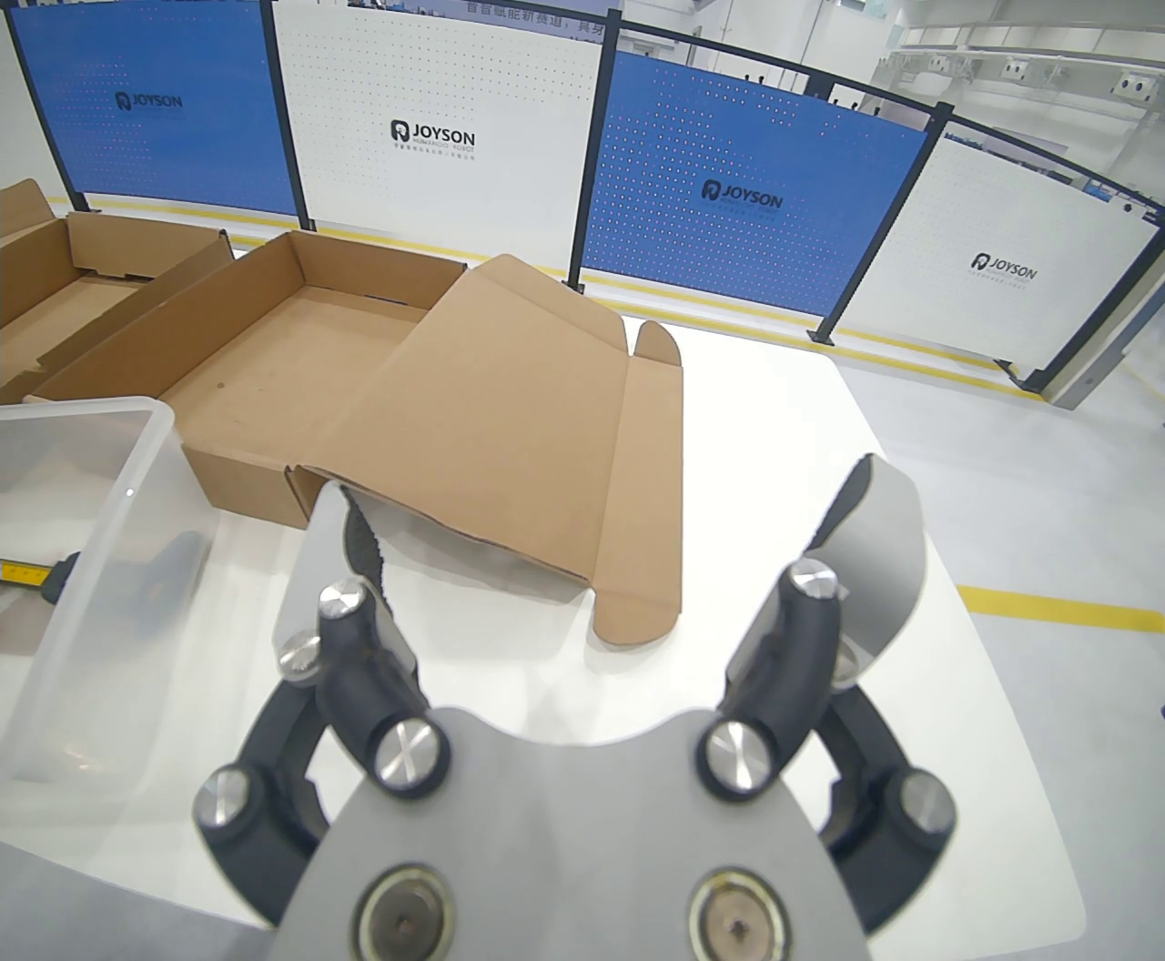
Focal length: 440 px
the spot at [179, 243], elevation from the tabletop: 0.056 metres
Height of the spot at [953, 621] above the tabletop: 0.000 metres
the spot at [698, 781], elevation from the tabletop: 0.218 metres
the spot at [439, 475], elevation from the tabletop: 0.047 metres
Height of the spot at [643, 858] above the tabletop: 0.218 metres
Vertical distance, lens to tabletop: 0.284 metres
